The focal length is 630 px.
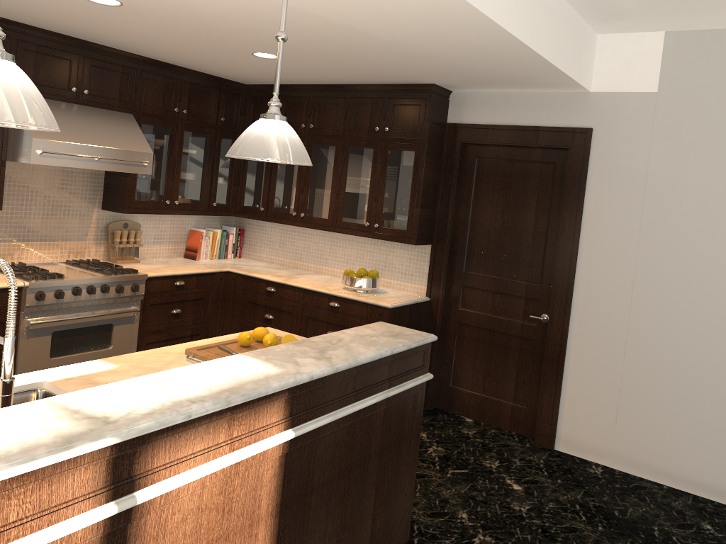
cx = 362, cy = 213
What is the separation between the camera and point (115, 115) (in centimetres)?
476

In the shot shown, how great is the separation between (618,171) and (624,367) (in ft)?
4.44

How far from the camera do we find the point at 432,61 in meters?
3.99

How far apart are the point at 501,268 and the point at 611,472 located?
5.23ft

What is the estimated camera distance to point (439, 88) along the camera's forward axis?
16.0 feet

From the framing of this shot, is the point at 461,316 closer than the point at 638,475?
No

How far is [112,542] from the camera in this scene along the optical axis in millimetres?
1580

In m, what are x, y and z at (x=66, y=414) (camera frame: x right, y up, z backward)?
(-0.76, -0.52, -1.60)

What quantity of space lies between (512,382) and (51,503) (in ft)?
12.9

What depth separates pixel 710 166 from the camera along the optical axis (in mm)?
4027

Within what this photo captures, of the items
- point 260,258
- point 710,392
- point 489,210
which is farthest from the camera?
point 260,258

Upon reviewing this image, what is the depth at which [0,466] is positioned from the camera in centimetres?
131

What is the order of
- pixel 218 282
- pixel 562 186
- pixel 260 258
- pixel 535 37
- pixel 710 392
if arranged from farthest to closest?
1. pixel 260 258
2. pixel 218 282
3. pixel 562 186
4. pixel 710 392
5. pixel 535 37

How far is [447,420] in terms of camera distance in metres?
4.89

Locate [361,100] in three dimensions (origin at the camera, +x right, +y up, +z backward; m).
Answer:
(-0.01, 0.93, -5.18)

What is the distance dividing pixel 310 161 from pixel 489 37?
148 cm

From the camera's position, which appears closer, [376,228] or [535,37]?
[535,37]

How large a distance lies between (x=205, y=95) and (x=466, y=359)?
3.18 meters

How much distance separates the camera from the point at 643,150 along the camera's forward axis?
4.25 metres

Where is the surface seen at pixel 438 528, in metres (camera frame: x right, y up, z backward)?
(0.40, -1.67, -3.30)

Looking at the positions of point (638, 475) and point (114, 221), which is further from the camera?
point (114, 221)

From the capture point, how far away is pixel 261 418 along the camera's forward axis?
2006 mm

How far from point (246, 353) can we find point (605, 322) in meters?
2.96
